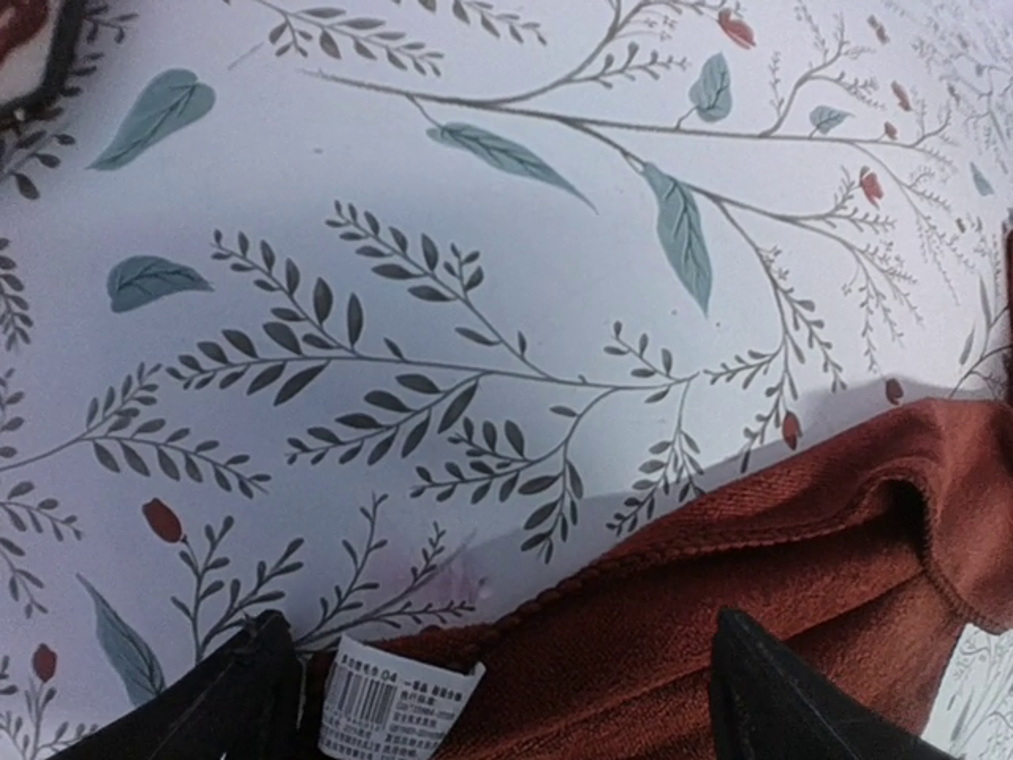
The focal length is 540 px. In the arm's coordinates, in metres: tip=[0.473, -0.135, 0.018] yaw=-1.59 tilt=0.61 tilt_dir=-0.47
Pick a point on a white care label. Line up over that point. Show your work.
White care label: at (391, 705)
Going straight down, the gripper lands at: (493, 632)
Gap right in the image ≈ -0.022 m
Gap up in the image ≈ -0.009 m
Image right, in the arm's axes = (cos(yaw), sin(yaw)) = (cos(-1.59), sin(-1.59)) = (-0.019, -1.000)
Image up, in the arm's axes = (-sin(yaw), cos(yaw)) = (1.000, -0.019)
Move = gap right · image right + gap up · image up = -0.022 · (-0.019, -1.000) + (-0.009) · (1.000, -0.019) = (-0.009, 0.022) m
Target = tip + move = (0.473, -0.135) + (-0.009, 0.022) = (0.464, -0.113) m
Length of the move = √((-0.009)² + 0.022²) = 0.024 m
Lined up before the move (within 0.02 m)? 0.024 ≥ 0.02, so no
